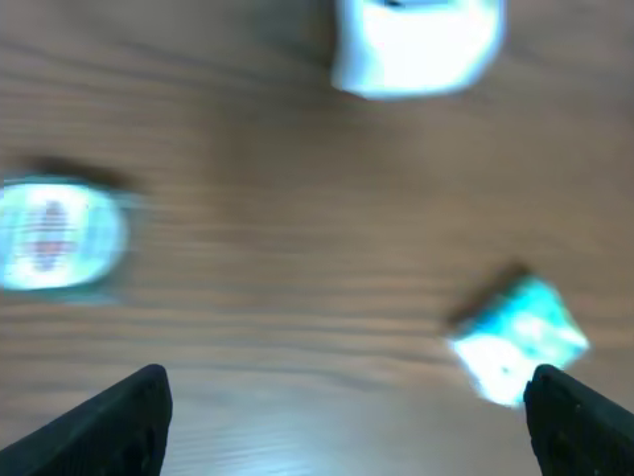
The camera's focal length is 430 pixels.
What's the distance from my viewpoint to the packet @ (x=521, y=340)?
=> 28cm
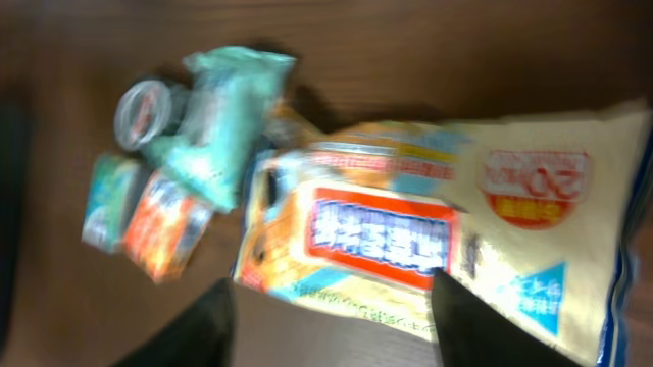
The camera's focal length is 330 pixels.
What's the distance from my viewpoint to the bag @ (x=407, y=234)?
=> 16cm
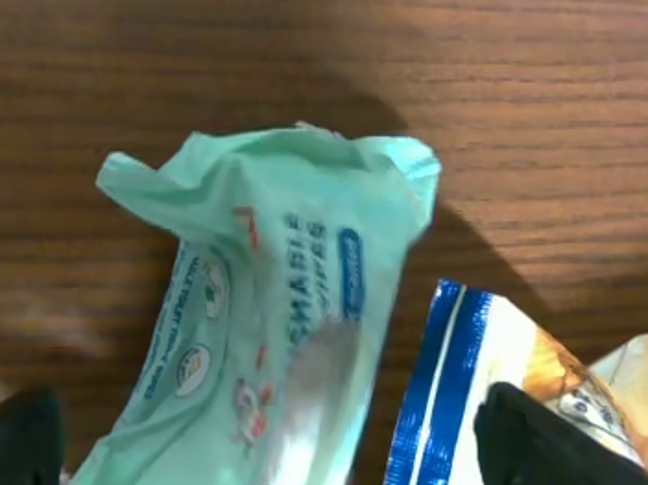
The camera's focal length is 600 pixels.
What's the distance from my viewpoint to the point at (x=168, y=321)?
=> 13cm
